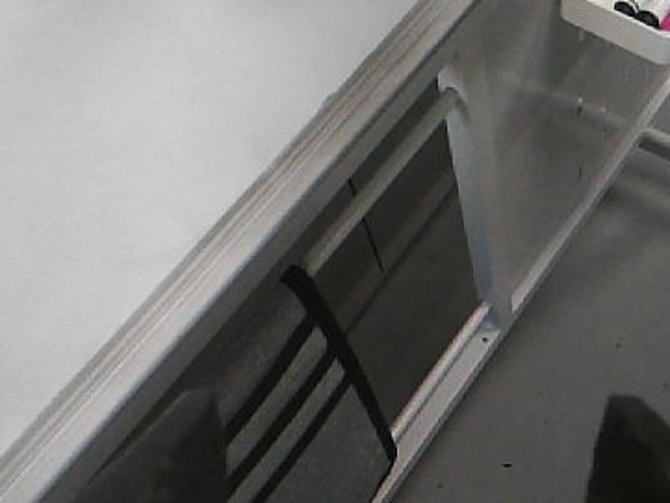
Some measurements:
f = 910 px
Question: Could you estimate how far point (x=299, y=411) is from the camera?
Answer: 50.3 cm

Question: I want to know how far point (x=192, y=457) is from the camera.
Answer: 9.8 cm

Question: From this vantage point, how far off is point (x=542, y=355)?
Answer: 117.5 cm

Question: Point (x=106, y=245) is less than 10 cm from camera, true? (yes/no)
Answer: No

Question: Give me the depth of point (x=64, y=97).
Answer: 30.5 cm

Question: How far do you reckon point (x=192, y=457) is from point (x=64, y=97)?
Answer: 23.1 cm

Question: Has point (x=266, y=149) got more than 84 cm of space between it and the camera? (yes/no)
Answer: No

